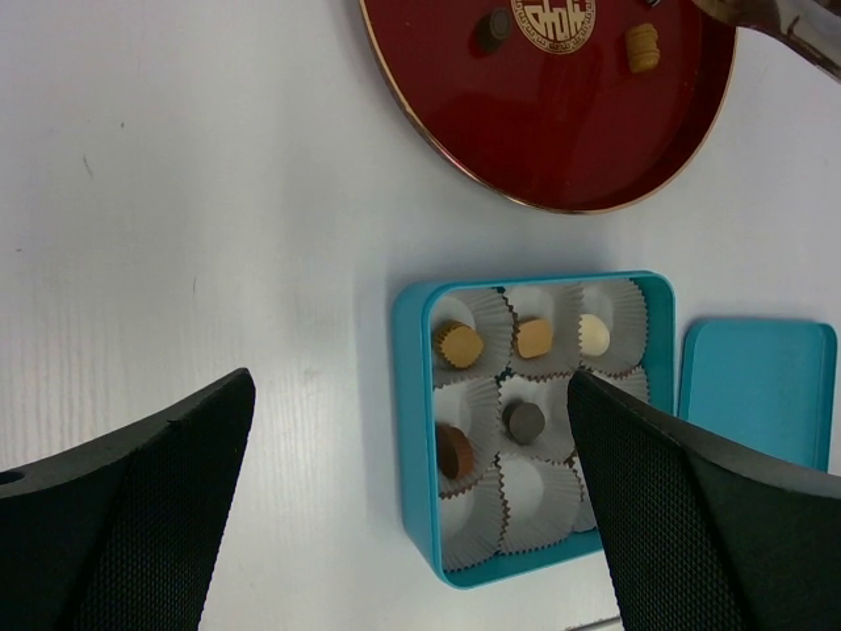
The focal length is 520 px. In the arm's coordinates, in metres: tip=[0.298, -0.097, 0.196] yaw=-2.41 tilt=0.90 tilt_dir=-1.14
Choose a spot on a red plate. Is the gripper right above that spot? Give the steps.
Red plate: at (568, 132)
Where the gripper would land: (311, 339)
Error right in the picture ≈ 0.181 m
Error up in the picture ≈ 0.143 m
Picture right, in the arm's axes = (cos(yaw), sin(yaw)) = (cos(-2.41), sin(-2.41)) = (-0.744, -0.668)
Picture up, in the arm's axes = (-sin(yaw), cos(yaw)) = (0.668, -0.744)
Move = error right · picture right + error up · picture up = 0.181 · (-0.744, -0.668) + 0.143 · (0.668, -0.744) = (-0.039, -0.227) m
Goal = tip + move = (0.298, -0.097) + (-0.039, -0.227) = (0.259, -0.324) m
Length of the move = √((-0.039)² + (-0.227)²) = 0.230 m
Lined up (within 0.02 m)? 0.230 ≥ 0.02, so no
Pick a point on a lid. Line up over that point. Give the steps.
Lid: at (757, 377)
Where the gripper would land: (311, 339)
Error right in the picture ≈ 0.395 m
Error up in the picture ≈ -0.047 m
Picture right, in the arm's axes = (cos(yaw), sin(yaw)) = (cos(-2.41), sin(-2.41)) = (-0.744, -0.668)
Picture up, in the arm's axes = (-sin(yaw), cos(yaw)) = (0.668, -0.744)
Move = error right · picture right + error up · picture up = 0.395 · (-0.744, -0.668) + (-0.047) · (0.668, -0.744) = (-0.325, -0.229) m
Goal = tip + move = (0.298, -0.097) + (-0.325, -0.229) = (-0.027, -0.326) m
Length of the move = √((-0.325)² + (-0.229)²) = 0.398 m
Lined up to begin with (within 0.02 m)? 0.398 ≥ 0.02, so no
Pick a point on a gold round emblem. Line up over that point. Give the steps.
Gold round emblem: at (556, 25)
Where the gripper would land: (311, 339)
Error right in the picture ≈ 0.170 m
Error up in the picture ≈ 0.216 m
Picture right, in the arm's axes = (cos(yaw), sin(yaw)) = (cos(-2.41), sin(-2.41)) = (-0.744, -0.668)
Picture up, in the arm's axes = (-sin(yaw), cos(yaw)) = (0.668, -0.744)
Move = error right · picture right + error up · picture up = 0.170 · (-0.744, -0.668) + 0.216 · (0.668, -0.744) = (0.018, -0.274) m
Goal = tip + move = (0.298, -0.097) + (0.018, -0.274) = (0.316, -0.371) m
Length of the move = √(0.018² + (-0.274)²) = 0.275 m
Lined up to begin with (within 0.02 m)? 0.275 ≥ 0.02, so no
